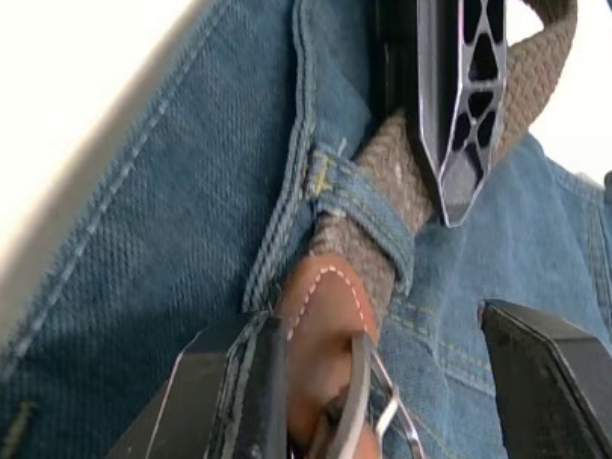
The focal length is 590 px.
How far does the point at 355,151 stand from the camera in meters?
0.147

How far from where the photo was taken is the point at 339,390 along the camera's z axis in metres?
0.106

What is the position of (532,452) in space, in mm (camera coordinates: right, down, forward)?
(30, 29, 75)

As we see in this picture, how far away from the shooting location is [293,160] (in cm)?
12.8

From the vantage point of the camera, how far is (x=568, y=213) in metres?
0.290

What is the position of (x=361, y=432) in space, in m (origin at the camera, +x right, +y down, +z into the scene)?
(0.010, 0.036, 0.101)

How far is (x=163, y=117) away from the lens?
11.6 cm

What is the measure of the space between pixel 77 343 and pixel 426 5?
11.5 cm

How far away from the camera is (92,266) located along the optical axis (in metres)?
0.094

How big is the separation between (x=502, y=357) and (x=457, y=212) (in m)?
0.085

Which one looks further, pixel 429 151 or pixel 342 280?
pixel 429 151

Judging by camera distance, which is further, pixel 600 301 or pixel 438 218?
pixel 600 301

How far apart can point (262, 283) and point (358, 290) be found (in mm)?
20

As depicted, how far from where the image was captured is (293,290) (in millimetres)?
108

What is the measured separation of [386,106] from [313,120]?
3.6 cm

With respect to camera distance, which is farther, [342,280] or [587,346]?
[342,280]

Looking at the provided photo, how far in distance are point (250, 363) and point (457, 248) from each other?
0.125 m

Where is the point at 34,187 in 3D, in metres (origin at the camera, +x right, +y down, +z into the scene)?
(-0.046, -0.007, 0.103)

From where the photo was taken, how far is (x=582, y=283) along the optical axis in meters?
0.270

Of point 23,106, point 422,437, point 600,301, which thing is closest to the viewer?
point 23,106

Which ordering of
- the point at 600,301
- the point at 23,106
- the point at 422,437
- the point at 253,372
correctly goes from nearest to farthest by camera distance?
the point at 253,372 → the point at 23,106 → the point at 422,437 → the point at 600,301

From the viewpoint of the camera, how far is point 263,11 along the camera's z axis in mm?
146

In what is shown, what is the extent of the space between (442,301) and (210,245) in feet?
0.269
